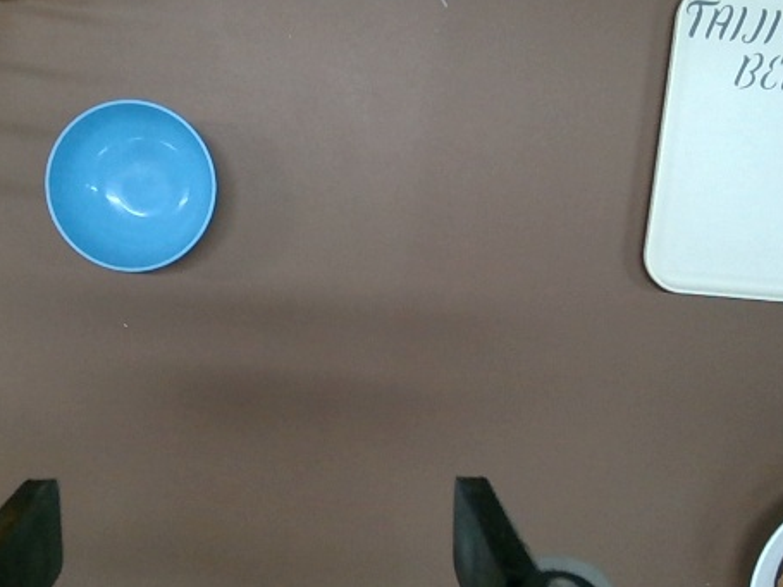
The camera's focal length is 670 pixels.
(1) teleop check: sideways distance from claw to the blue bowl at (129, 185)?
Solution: left 5 inches
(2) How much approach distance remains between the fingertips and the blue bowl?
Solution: 16 inches
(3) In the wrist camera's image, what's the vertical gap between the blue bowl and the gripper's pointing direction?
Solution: up 3 inches
